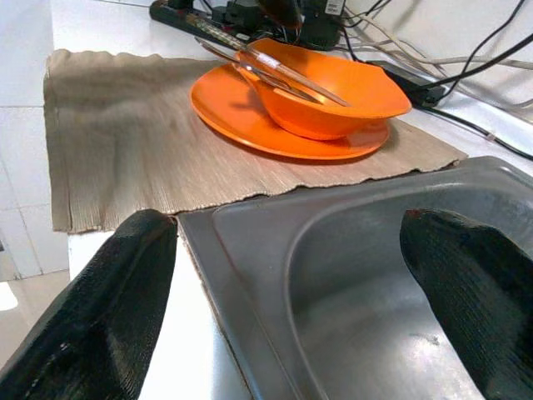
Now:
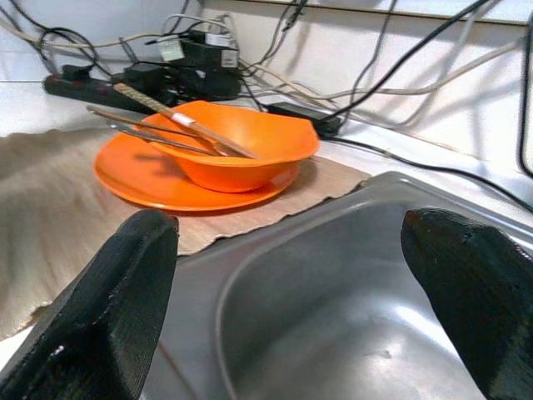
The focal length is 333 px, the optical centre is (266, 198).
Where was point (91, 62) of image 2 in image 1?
out of view
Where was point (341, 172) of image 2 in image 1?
[434, 147]
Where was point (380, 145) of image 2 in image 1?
[484, 125]
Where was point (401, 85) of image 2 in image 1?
[531, 59]
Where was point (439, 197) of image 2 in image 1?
out of view
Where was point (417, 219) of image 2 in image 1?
on the gripper
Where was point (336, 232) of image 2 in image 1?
[415, 207]
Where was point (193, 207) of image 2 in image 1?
[279, 151]
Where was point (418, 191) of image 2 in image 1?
[519, 183]
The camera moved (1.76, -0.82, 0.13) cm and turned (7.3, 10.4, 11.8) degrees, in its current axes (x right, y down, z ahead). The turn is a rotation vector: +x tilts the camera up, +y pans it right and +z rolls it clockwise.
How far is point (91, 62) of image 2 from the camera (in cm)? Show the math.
Same point in image 1: out of view, so can't triangulate
Depth ≈ 71.5 cm
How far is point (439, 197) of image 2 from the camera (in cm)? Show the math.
Same point in image 1: out of view, so can't triangulate
Depth ≈ 41.5 cm
